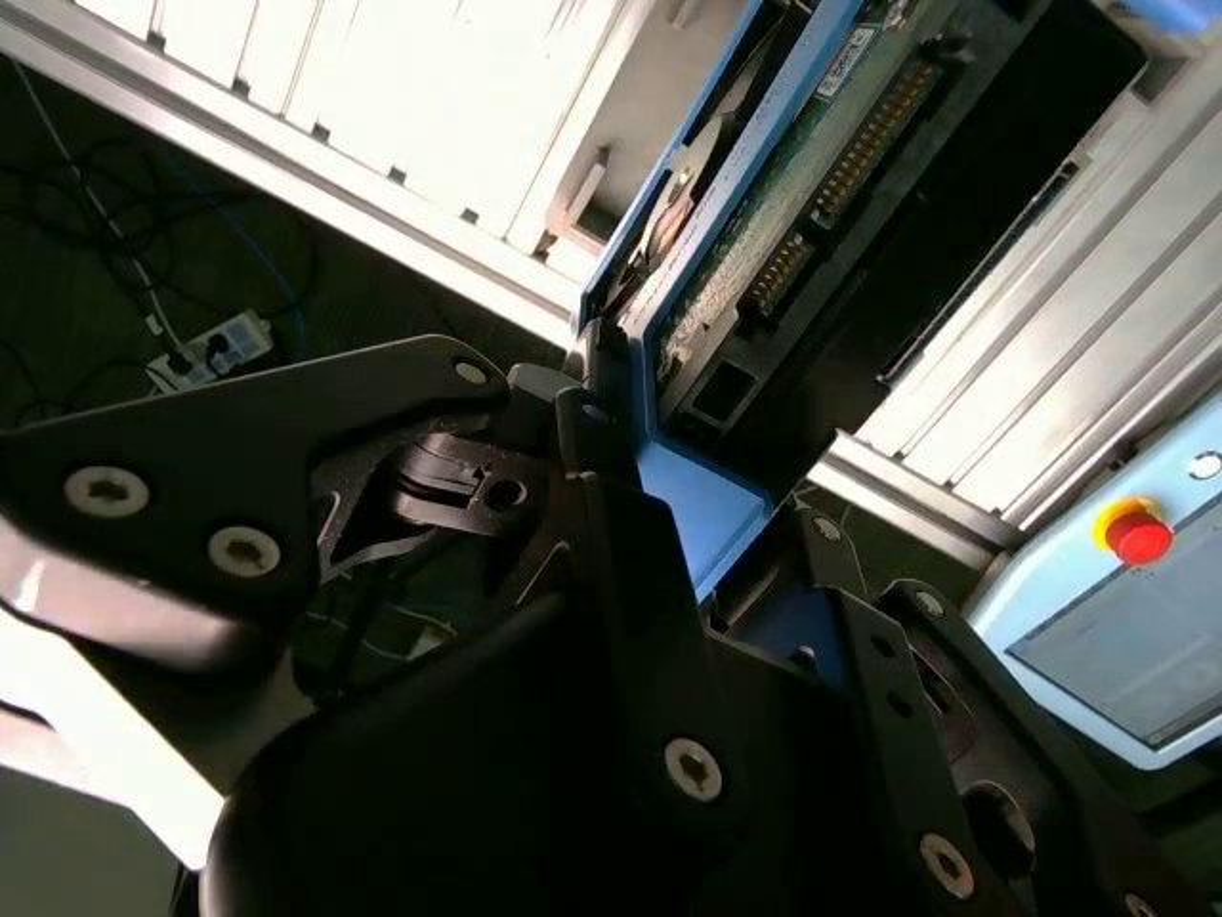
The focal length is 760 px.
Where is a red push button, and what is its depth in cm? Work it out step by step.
Position in the image: (1138, 535)
Edges: (1119, 518), (1159, 558)
Apparent size = sqrt((1159 - 1119)**2 + (558 - 518)**2) = 57 px
True size ~ 2.9 cm
Depth = focal length * true size / apparent size = 760 * 2.9 / 57 = 38.7 cm
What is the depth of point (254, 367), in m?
1.304
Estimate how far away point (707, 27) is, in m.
0.329
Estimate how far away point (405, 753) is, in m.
0.063
